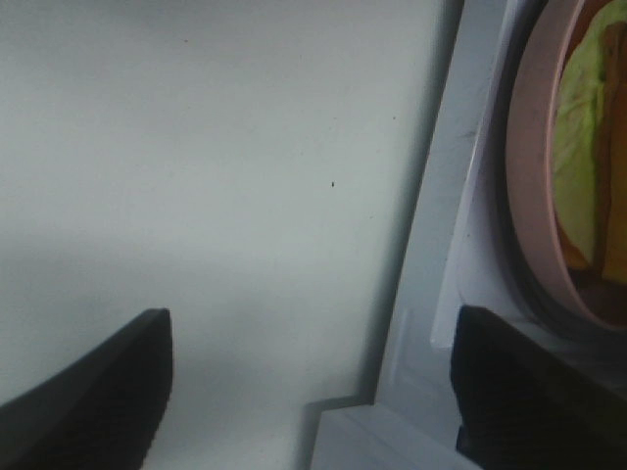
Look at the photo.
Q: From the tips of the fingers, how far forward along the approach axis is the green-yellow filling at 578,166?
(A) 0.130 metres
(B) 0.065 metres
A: A
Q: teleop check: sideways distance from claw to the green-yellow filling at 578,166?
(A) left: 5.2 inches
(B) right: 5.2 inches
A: B
